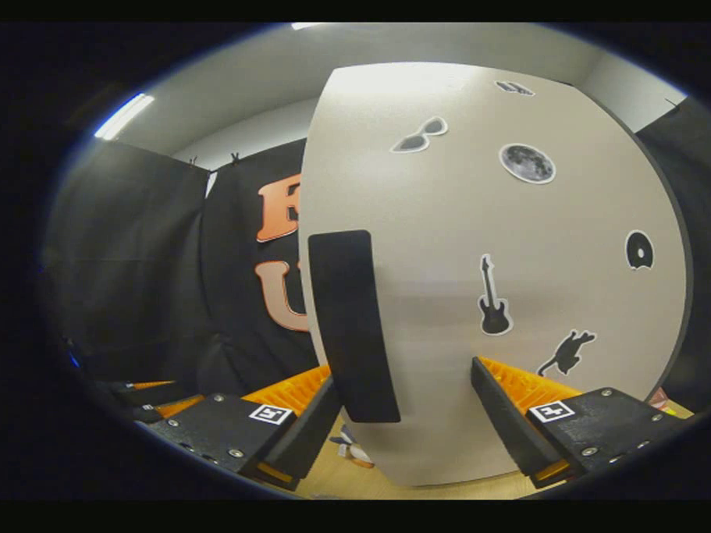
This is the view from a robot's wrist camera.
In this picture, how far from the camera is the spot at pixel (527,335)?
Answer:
About 13.3cm from the camera.
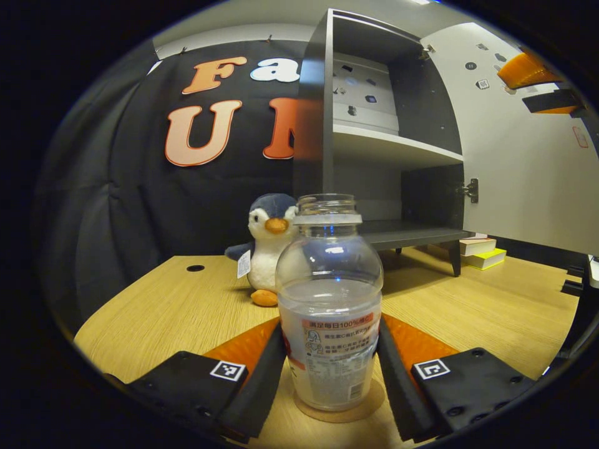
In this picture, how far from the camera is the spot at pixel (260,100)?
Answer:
About 65.2cm from the camera.
